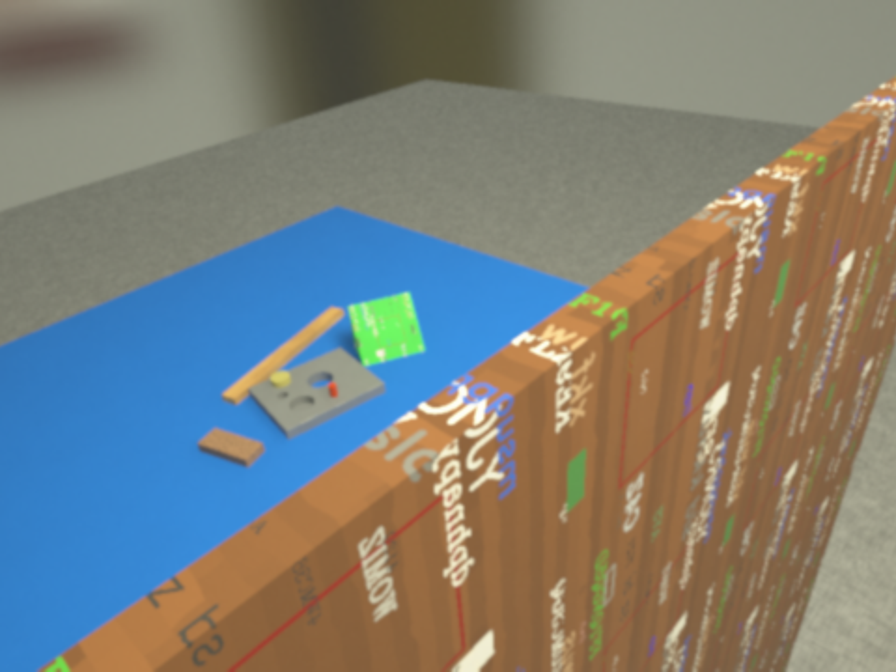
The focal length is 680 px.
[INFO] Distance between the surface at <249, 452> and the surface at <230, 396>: 129 mm
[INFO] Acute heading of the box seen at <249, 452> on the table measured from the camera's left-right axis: 26°
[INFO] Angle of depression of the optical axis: 32°
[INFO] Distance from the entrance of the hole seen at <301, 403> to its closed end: 12 mm
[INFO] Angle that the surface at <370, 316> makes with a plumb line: 38°
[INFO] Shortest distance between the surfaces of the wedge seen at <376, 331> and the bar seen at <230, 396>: 69 mm
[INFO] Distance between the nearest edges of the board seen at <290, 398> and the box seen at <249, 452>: 31 mm
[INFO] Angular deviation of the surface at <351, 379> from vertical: 90°
